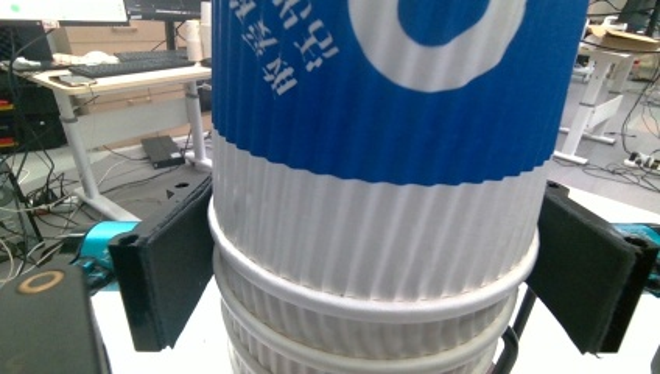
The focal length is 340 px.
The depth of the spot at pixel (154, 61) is 1402 mm.
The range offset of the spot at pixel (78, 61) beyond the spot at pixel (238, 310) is 1284 mm.
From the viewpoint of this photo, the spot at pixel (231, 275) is 62 mm away.
